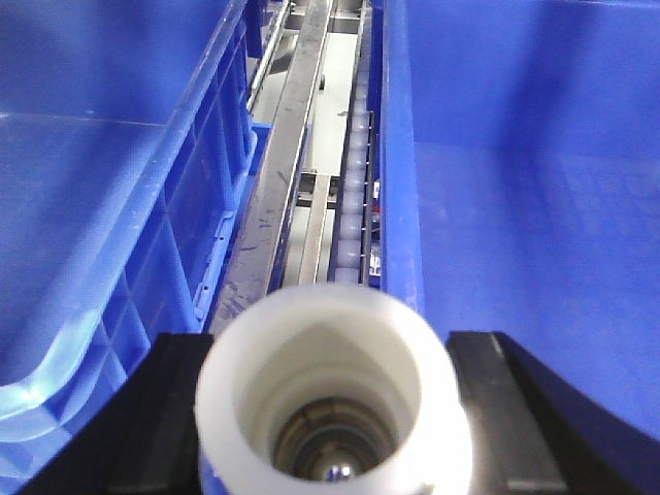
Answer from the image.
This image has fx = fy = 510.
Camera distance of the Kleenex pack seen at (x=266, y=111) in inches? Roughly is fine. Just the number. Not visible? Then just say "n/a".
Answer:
n/a
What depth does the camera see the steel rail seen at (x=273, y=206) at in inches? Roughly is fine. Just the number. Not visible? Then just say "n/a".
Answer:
19
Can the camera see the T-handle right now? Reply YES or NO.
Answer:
NO
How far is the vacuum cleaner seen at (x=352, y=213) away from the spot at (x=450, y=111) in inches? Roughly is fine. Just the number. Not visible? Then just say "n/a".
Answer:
n/a
